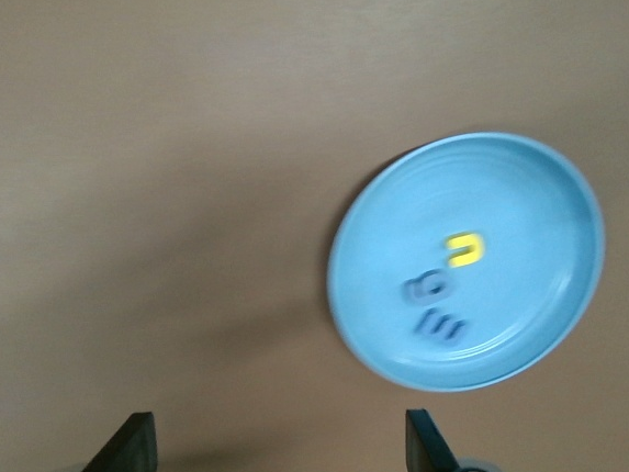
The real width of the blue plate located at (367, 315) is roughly 8 in.
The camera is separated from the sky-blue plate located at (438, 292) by 13 in.
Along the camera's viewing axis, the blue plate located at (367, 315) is 13 in out.
